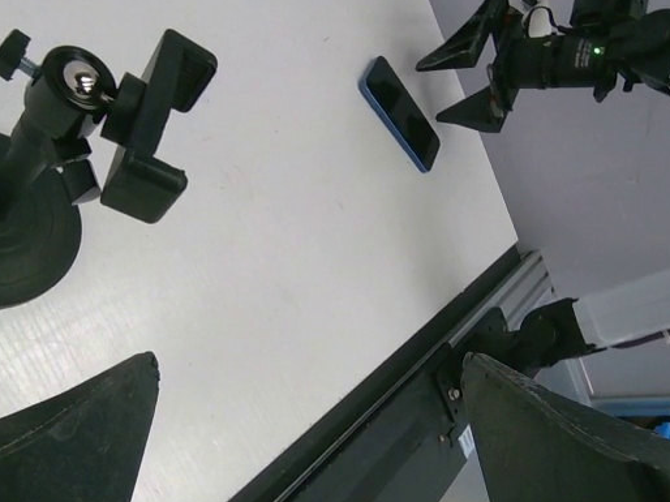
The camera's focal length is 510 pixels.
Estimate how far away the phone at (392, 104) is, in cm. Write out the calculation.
Physical size ~ 14.4 cm
Endpoints: (369, 70), (433, 163)
Size in pixels = sqrt((433 - 369)**2 + (163 - 70)**2) = 113 px
Depth = focal length * physical size / size in pixels = 510 * 14.4 / 113 = 65.0 cm
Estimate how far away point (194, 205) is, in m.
0.42
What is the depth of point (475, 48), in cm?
58.2
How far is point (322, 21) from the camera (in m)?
0.58
